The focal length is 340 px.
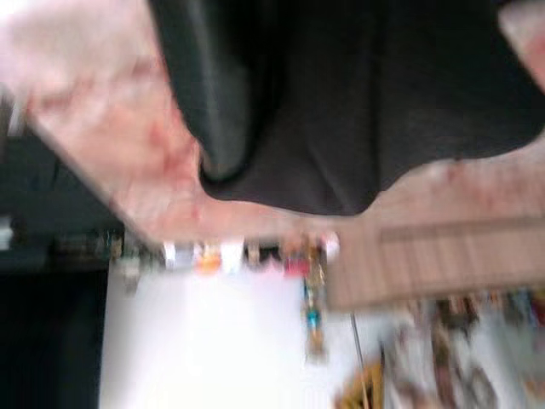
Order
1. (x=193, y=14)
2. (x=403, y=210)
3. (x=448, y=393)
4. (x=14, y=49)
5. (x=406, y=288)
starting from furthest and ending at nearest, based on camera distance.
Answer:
(x=448, y=393)
(x=406, y=288)
(x=403, y=210)
(x=14, y=49)
(x=193, y=14)

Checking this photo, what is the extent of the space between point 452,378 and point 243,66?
1.384 metres

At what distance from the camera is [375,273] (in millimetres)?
884

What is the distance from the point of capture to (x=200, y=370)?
4.061ft

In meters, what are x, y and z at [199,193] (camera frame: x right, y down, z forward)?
(-0.087, -0.019, 0.400)

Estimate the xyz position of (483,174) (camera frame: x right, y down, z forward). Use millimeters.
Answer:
(301, -51, 479)

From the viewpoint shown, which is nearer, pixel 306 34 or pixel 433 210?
pixel 306 34

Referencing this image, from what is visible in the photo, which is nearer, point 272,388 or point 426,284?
point 426,284

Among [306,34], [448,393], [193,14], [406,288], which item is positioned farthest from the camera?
[448,393]

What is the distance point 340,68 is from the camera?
3.88 inches

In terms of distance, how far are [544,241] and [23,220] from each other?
150.7cm

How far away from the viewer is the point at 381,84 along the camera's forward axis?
0.100 meters

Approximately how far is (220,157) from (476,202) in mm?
627

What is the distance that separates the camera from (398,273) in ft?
2.907

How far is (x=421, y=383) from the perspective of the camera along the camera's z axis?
1.107 metres

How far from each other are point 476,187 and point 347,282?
59.0 centimetres

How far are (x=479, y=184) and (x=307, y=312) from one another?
956mm

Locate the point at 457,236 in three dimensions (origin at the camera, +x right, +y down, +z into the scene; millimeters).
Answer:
(526, 75, 954)

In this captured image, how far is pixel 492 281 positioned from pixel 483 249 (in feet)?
0.300

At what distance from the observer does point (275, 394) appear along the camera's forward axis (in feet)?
4.042

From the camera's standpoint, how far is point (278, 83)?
11.0 cm

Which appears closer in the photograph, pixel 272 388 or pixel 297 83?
pixel 297 83

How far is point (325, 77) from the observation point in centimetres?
10.3
